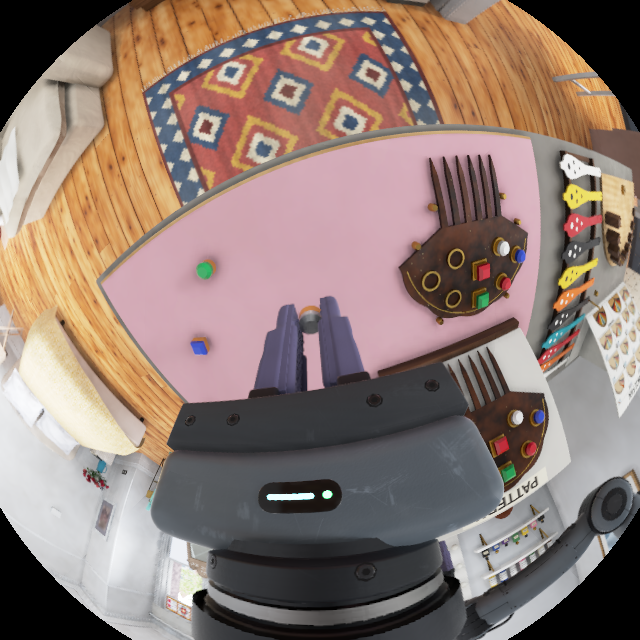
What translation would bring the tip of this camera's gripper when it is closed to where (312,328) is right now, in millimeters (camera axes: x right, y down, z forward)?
(1, 7, -9)

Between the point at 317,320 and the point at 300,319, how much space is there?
0.011 meters

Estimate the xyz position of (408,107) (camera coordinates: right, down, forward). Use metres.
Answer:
(0.408, -0.981, 0.638)

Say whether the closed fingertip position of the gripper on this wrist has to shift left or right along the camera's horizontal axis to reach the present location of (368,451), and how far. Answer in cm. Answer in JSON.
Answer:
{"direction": "right", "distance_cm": 1.7}

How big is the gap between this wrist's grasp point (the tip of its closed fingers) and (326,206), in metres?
0.099

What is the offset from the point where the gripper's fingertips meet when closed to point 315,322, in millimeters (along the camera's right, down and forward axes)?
(3, 3, -11)

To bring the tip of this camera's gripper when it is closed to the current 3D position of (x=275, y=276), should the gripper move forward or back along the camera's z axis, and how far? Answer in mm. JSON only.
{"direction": "forward", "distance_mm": 52}

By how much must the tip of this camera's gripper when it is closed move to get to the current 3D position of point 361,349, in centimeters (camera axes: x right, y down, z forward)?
(5.4, 3.6, 10.2)

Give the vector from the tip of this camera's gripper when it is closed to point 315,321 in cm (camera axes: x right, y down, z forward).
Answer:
(0.3, 0.2, -1.1)

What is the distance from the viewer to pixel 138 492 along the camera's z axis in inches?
72.84

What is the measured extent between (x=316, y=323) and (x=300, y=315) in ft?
0.045

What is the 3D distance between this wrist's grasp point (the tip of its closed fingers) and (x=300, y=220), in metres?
0.089

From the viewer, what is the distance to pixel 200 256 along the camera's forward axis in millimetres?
188

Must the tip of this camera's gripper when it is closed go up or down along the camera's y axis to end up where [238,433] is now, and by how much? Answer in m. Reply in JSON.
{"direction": "down", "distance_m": 0.034}

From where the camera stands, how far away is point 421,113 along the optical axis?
2.129ft

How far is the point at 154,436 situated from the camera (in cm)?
193.5

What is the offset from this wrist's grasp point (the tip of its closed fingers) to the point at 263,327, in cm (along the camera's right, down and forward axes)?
(-5.4, 0.9, 8.0)

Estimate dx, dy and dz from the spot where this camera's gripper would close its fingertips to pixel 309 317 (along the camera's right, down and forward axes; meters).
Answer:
(-0.001, 0.000, -0.011)

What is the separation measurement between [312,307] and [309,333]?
18mm

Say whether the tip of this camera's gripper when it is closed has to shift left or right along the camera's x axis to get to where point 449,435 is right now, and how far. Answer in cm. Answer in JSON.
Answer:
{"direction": "right", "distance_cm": 3.7}
